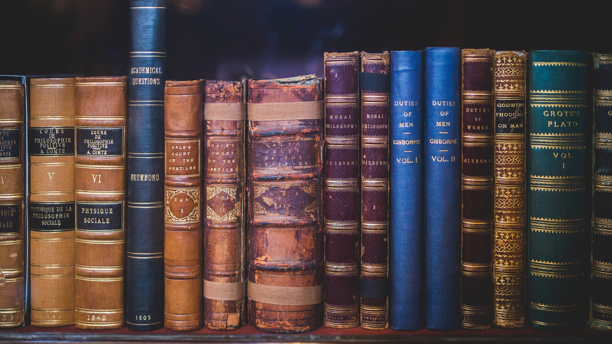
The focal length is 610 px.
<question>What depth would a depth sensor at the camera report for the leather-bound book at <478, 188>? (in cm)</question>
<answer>Approx. 48.7 centimetres.</answer>
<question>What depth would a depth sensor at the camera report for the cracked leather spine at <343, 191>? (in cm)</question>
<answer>Approx. 49.2 centimetres.</answer>
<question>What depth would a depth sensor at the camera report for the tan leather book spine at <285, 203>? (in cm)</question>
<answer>Approx. 48.8 centimetres.</answer>
